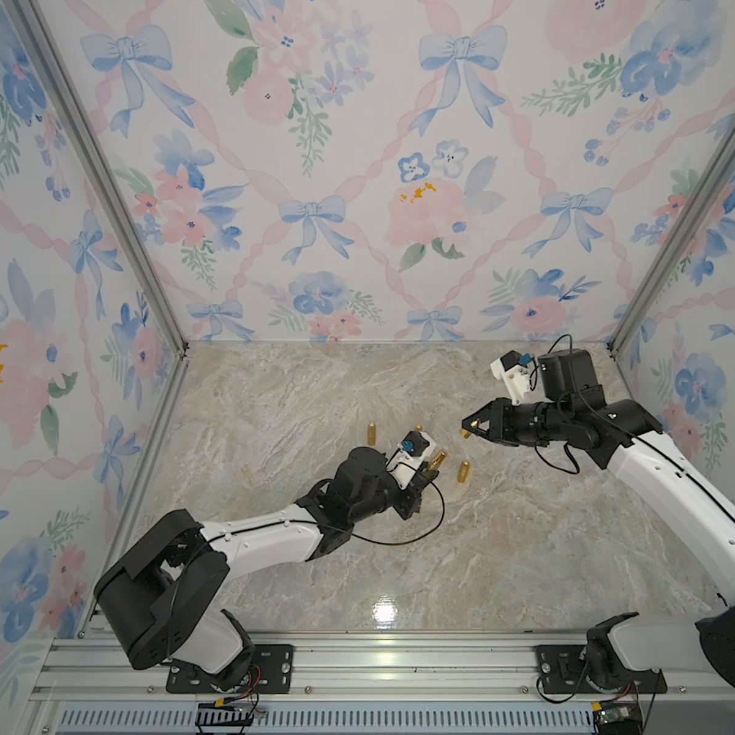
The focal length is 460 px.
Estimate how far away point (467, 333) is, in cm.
125.6
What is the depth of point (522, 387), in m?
0.713
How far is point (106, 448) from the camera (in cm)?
93.8
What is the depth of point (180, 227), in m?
1.005
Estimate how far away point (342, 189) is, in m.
0.946
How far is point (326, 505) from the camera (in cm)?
69.0
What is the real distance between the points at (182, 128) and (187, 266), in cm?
31.5
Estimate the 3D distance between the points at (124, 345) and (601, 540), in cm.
108.1
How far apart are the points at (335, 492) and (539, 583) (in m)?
0.459
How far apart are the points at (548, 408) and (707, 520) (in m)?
0.236
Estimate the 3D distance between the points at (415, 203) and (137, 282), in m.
0.664
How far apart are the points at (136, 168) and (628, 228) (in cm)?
104.4
